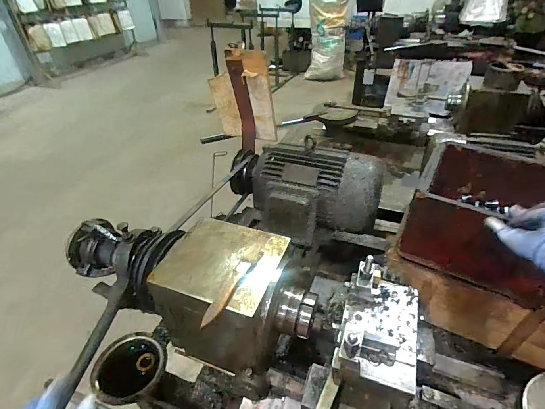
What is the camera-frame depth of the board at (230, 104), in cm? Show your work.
Opposite edges: (227, 47), (240, 136)
Real size across the line of sight: about 26.9 cm
Apparent size = sqrt((240 - 227)^2 + (136 - 47)^2) = 90 px
Focal length: about 310 px
Depth = focal length * real size / apparent size = 310 * 26.9 / 90 = 92.7 cm
